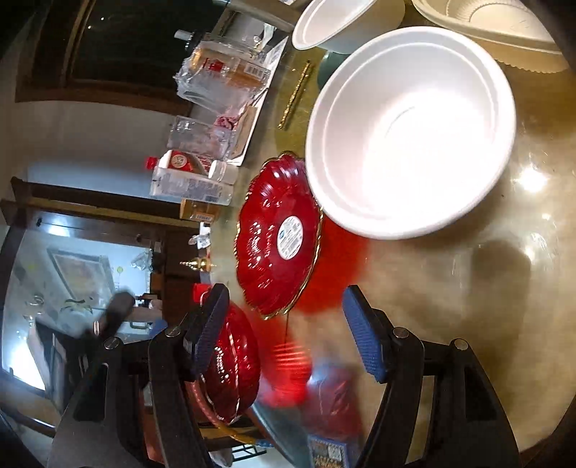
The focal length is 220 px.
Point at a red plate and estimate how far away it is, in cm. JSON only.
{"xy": [277, 246], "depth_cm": 24.4}
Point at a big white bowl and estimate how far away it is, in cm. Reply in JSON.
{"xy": [413, 124], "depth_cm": 12.0}
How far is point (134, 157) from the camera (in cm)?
139.7
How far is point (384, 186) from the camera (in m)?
0.130
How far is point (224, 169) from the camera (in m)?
0.389
